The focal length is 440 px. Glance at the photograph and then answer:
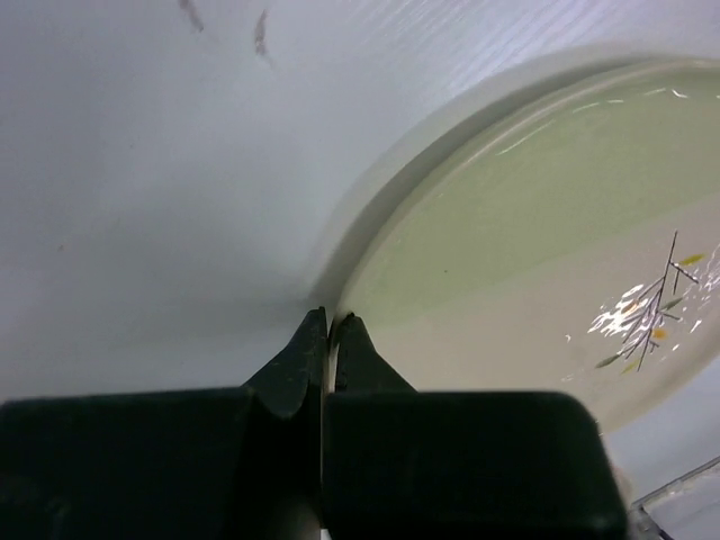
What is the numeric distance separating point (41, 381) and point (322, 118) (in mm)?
120

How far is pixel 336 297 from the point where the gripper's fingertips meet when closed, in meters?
0.010

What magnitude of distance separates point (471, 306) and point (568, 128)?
0.068 meters

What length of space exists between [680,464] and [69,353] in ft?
1.346

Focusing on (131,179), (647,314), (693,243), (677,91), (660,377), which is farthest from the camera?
(660,377)

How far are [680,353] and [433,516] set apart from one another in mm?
255

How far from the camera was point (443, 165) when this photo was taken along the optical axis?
12.9 centimetres

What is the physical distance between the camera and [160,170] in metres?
0.110

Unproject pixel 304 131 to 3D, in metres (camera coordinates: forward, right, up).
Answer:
(0.114, -0.016, 0.036)

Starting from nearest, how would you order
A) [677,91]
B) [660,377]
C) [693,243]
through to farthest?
[677,91] → [693,243] → [660,377]

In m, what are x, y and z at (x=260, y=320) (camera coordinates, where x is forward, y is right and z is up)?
(0.146, -0.034, -0.016)

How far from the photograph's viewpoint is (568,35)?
11.7 centimetres

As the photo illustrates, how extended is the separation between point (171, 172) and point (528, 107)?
100mm

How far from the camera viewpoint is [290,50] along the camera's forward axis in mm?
102

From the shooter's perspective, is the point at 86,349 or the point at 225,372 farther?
the point at 225,372

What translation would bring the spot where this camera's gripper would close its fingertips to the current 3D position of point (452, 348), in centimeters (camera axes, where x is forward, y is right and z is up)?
(2.6, 4.2, -1.2)

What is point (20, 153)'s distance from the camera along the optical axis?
0.328ft

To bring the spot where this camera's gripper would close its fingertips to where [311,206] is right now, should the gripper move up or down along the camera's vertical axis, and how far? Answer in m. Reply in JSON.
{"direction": "up", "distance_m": 0.037}

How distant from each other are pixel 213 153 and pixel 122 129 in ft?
0.068

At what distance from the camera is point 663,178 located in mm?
150

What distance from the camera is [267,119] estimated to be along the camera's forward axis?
110 millimetres

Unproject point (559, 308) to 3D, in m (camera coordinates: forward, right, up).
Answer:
(0.178, 0.079, -0.015)

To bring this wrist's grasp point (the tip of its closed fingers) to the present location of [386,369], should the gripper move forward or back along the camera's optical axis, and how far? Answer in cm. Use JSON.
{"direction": "back", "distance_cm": 5.4}

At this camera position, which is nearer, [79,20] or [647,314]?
[79,20]

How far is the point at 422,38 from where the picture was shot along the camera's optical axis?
0.108 metres

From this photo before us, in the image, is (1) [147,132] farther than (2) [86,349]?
No

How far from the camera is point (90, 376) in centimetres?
14.2
